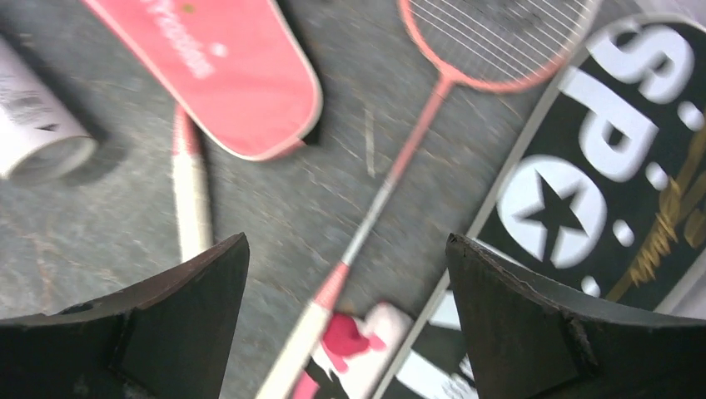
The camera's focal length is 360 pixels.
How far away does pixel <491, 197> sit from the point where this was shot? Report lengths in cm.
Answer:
33.2 cm
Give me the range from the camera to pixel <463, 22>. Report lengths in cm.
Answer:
34.8 cm
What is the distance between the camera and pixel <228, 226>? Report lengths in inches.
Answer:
13.4 in
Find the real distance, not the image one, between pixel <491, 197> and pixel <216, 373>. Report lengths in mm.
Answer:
284 mm
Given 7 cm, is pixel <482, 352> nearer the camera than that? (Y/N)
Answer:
N
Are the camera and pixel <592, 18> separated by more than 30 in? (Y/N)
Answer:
N
